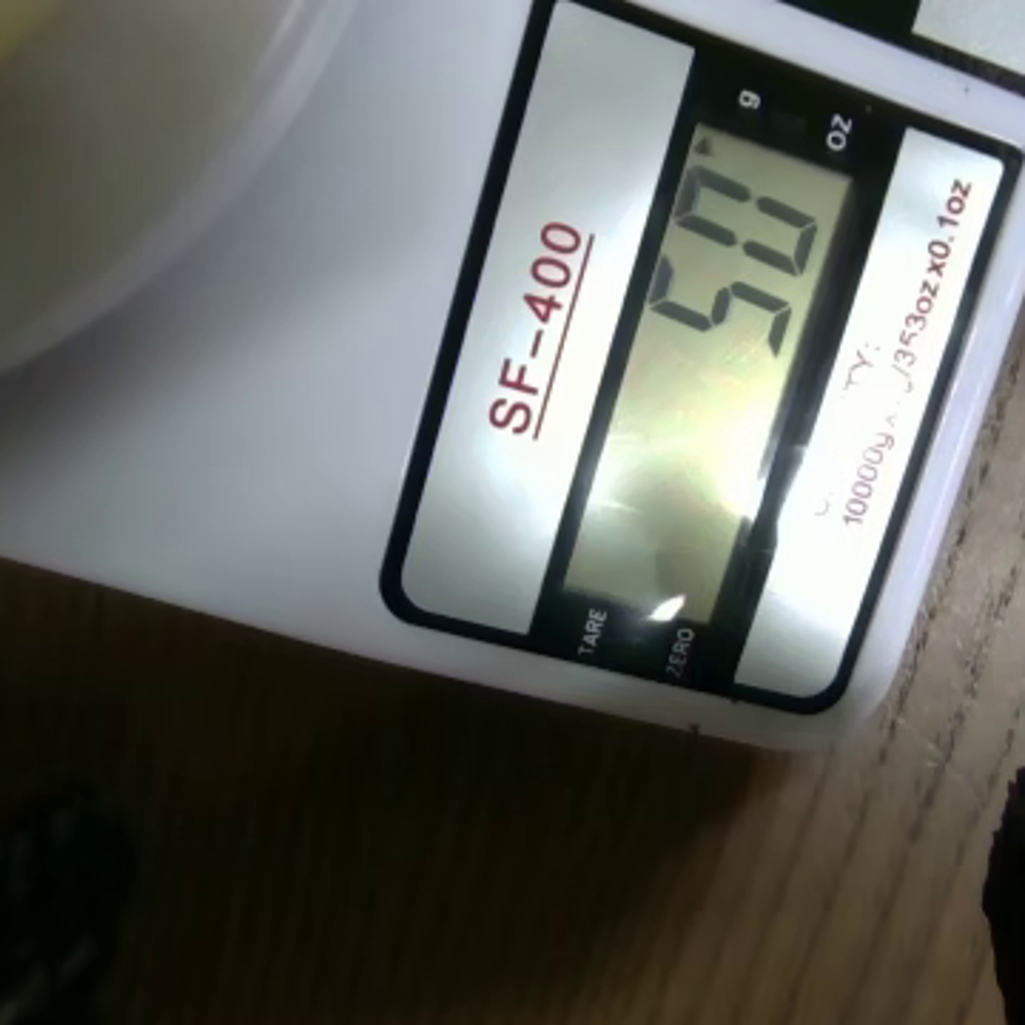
camera range to the display at (x=755, y=209): 0.10 m.
depth to the white scale at (x=522, y=422): 0.10 m.
length of the display at (x=755, y=209): 0.05 m.
the display at (x=755, y=209) width: 0.02 m.
